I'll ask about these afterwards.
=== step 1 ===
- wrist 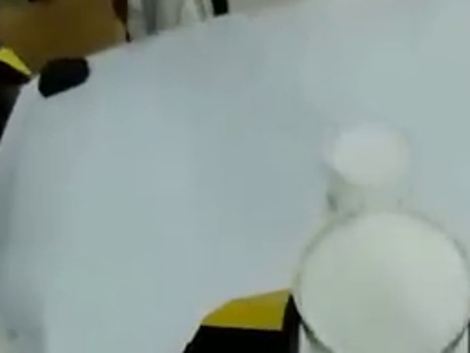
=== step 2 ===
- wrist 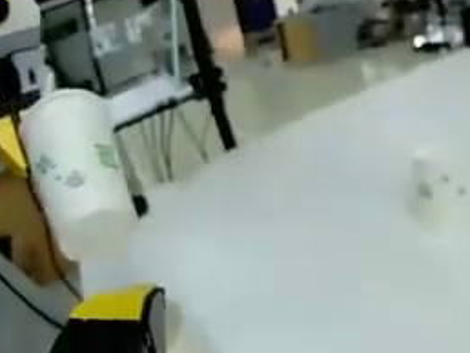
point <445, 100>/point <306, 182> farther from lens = point <445, 100>
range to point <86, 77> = 6.453m
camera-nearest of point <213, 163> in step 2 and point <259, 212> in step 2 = point <259, 212> in step 2
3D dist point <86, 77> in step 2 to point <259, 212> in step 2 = 6.738m
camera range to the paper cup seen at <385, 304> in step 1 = 0.094m
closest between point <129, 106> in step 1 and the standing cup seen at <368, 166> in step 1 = the standing cup seen at <368, 166> in step 1
